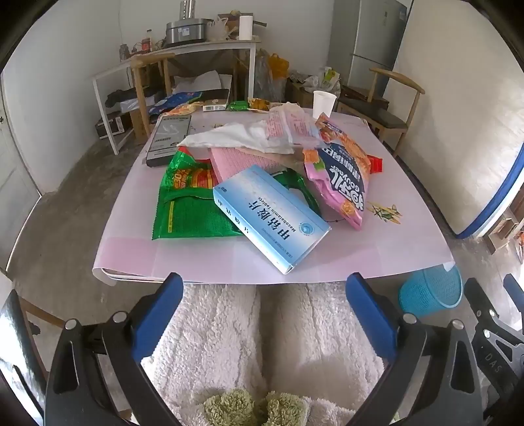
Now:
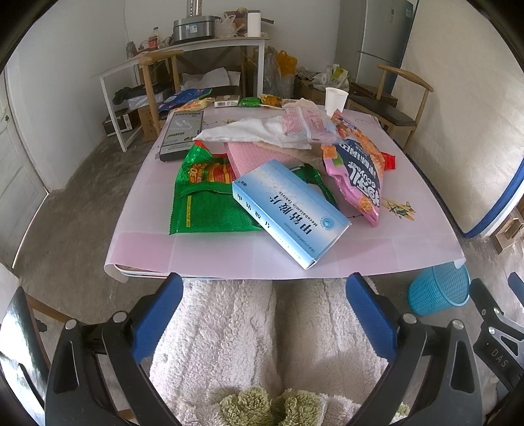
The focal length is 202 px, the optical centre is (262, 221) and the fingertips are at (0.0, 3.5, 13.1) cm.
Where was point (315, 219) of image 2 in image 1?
[294, 224]
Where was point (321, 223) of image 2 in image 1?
[299, 228]
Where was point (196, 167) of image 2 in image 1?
[180, 172]
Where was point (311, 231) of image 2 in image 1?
[289, 236]
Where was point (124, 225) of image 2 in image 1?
[111, 230]
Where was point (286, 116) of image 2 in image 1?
[269, 121]
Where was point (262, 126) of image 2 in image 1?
[245, 131]
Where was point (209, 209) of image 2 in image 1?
[191, 215]
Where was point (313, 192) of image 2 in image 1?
[293, 197]
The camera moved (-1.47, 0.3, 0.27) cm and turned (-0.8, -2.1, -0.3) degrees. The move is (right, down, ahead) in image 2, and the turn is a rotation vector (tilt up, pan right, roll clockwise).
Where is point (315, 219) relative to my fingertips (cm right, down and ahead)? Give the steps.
In image 1: (294, 224)
Lens distortion: too large to triangulate
Estimated depth ≈ 21.9 cm
Right of the camera ≈ 5.9 cm
Down from the camera ≈ -0.2 cm
Offset = (right, down, depth) − fingertips = (5.9, -0.2, 21.9) − (0.0, 3.5, 13.1) = (5.9, -3.7, 8.8) cm
Between the fingers? no
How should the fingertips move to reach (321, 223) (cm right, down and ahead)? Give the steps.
In image 1: (299, 228)
Lens distortion: too large to triangulate
Estimated depth ≈ 21.7 cm
Right of the camera ≈ 6.5 cm
Down from the camera ≈ 0.2 cm
Offset = (right, down, depth) − fingertips = (6.5, 0.2, 21.7) − (0.0, 3.5, 13.1) = (6.5, -3.3, 8.6) cm
Between the fingers? no
